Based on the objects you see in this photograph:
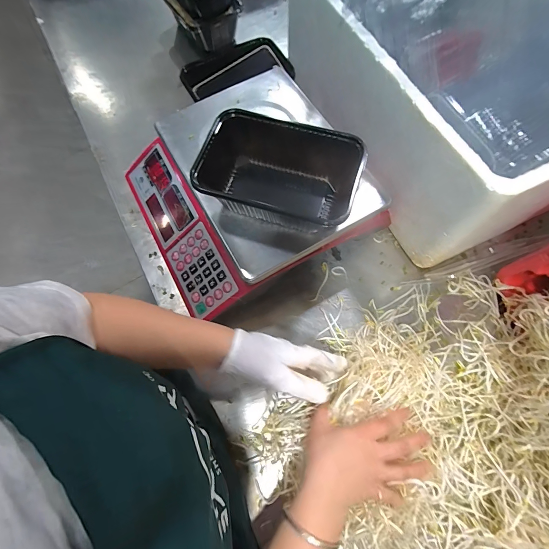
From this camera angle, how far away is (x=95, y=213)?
1.55 metres

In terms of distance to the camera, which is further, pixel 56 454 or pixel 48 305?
pixel 48 305

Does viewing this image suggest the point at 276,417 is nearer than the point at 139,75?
Yes

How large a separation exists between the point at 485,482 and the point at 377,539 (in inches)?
5.86

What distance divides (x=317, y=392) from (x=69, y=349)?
0.23m

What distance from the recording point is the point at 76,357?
23.8 cm

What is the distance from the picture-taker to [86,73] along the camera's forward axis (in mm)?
645

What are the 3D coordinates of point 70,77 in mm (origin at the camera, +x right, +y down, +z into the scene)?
(-423, -409, 641)

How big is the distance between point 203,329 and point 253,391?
0.471 ft

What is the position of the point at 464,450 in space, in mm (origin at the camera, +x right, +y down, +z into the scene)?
(241, 223, 391)

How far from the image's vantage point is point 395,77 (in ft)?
1.15

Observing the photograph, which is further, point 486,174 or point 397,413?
point 397,413

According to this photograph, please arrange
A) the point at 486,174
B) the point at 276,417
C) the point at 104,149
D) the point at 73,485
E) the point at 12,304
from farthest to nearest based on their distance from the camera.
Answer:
the point at 104,149 → the point at 276,417 → the point at 486,174 → the point at 12,304 → the point at 73,485

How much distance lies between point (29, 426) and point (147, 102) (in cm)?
62.1

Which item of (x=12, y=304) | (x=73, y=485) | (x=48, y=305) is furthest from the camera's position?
(x=48, y=305)

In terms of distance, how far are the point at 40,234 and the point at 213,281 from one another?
1583 mm

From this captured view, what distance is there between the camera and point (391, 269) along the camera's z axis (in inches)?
19.06

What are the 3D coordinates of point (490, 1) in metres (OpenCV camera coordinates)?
(0.237, -0.300, 0.339)

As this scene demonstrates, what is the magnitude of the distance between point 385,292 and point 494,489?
0.27 m

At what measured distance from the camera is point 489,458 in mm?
382

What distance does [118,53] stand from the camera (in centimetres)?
70.6

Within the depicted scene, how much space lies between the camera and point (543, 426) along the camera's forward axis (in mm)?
348

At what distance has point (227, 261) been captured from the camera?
0.41 meters
